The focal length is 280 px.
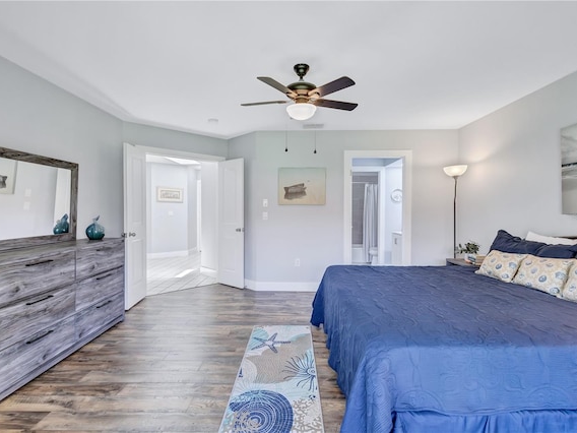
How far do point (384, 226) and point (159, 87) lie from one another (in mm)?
5115

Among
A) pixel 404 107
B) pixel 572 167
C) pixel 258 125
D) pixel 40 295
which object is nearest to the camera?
pixel 40 295

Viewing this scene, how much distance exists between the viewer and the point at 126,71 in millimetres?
2513

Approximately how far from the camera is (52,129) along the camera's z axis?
2.76 meters

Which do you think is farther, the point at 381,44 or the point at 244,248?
the point at 244,248

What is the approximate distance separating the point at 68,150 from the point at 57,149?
145 mm

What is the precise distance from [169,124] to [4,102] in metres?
1.95

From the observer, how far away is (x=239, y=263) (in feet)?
15.0

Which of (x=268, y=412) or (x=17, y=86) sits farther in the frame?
(x=17, y=86)

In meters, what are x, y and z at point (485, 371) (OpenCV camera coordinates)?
(0.91, 0.72, 1.32)

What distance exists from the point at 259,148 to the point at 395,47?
266cm

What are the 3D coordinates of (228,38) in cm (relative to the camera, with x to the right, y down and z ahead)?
(-44, -130, 203)

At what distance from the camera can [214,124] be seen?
13.3 feet

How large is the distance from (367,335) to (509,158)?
10.3 feet

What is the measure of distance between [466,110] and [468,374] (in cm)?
333

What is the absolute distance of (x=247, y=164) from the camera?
4628 millimetres

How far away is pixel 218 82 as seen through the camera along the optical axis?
274cm

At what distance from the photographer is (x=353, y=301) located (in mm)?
1872

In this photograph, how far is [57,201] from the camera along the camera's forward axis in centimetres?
271

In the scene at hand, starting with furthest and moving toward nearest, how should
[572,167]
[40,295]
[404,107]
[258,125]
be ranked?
[258,125], [404,107], [572,167], [40,295]

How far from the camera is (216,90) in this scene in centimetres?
292

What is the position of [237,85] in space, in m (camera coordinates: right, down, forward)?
(-0.52, -1.31, 2.80)
